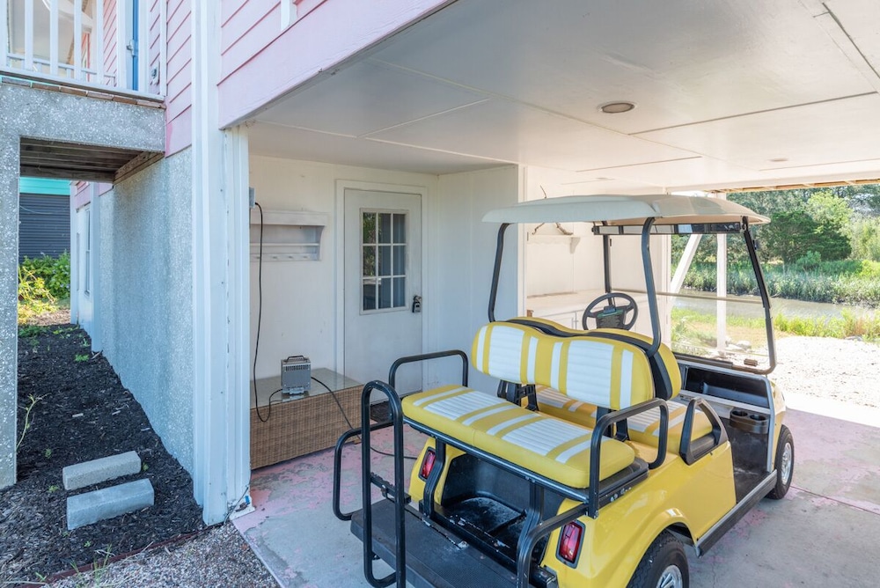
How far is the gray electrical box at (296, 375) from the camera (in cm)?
369.1
